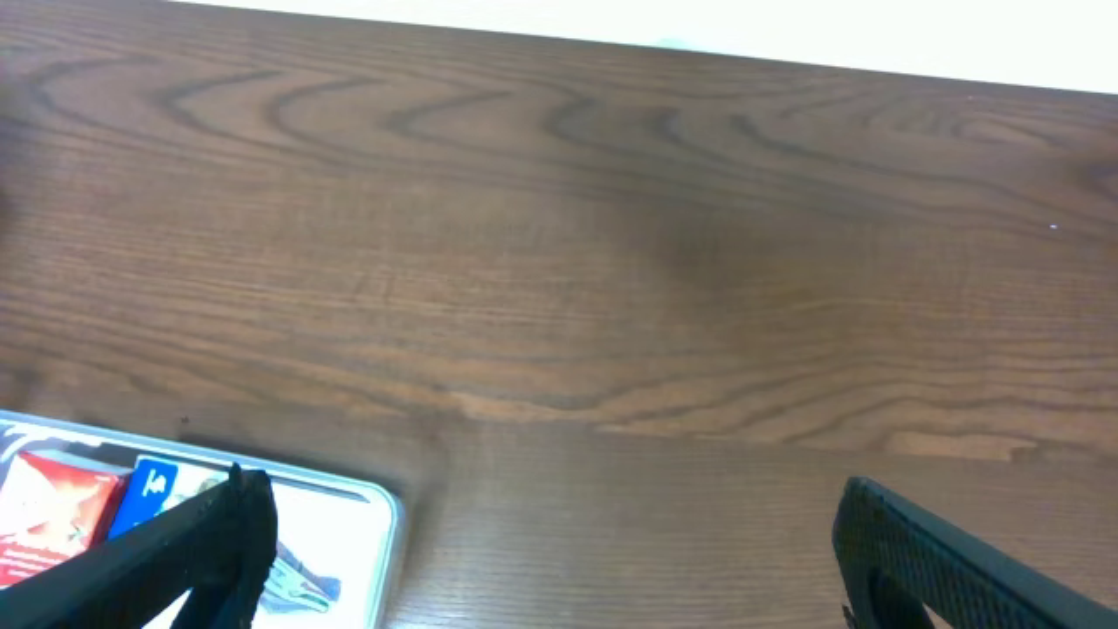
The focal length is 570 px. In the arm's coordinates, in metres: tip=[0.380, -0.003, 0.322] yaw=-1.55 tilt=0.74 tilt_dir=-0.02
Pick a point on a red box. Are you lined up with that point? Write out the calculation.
Red box: pixel (63, 490)
Spot straight below the gripper: (536, 502)
Gap right in the image: about -0.296 m
Gap up in the image: about 0.005 m
Image right, in the arm's axes = (cos(yaw), sin(yaw)) = (cos(-1.55), sin(-1.55)) = (0.021, -1.000)
Image up, in the arm's axes = (-sin(yaw), cos(yaw)) = (1.000, 0.021)
Move = gap right * image right + gap up * image up = -0.296 * (0.021, -1.000) + 0.005 * (1.000, 0.021) = (-0.001, 0.296) m
Target = tip + move = (0.380, -0.003) + (-0.001, 0.296) = (0.379, 0.293) m
Length of the move = sqrt((-0.001)^2 + 0.296^2) = 0.296 m
Lined up (within 0.02 m)? 0.296 >= 0.02, so no
